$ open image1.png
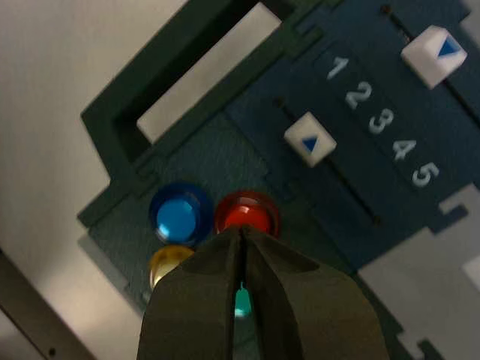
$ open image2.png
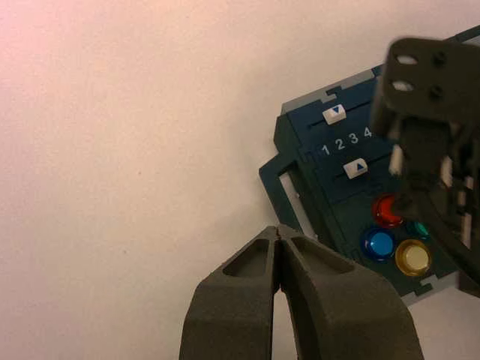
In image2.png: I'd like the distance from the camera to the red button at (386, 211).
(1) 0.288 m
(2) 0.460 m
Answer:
1
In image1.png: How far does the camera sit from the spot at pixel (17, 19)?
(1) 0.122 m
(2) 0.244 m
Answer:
2
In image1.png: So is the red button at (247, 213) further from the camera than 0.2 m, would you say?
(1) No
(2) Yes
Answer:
1
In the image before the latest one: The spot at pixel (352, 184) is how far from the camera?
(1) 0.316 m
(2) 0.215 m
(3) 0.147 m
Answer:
3
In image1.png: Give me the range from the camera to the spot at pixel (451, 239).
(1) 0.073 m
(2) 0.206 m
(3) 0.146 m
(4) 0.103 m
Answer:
3
